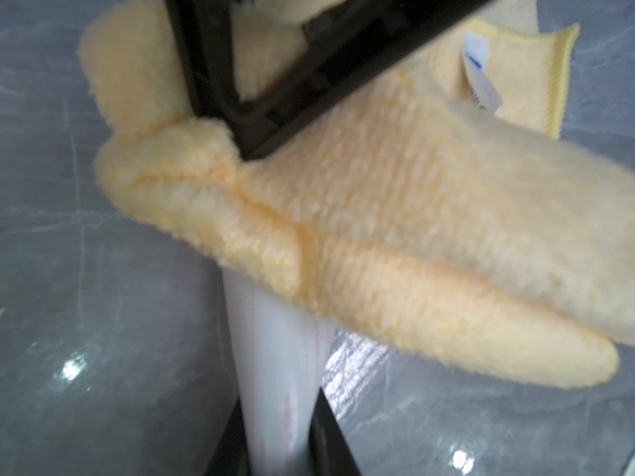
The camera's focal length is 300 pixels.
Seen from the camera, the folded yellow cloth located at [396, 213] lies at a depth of 6 centimeters.
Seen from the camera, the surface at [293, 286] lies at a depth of 7 centimeters.
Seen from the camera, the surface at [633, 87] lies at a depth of 16 centimeters.
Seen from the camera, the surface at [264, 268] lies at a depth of 7 centimeters.
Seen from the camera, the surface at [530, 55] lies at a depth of 14 centimeters.
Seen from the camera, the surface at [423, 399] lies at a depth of 11 centimeters.
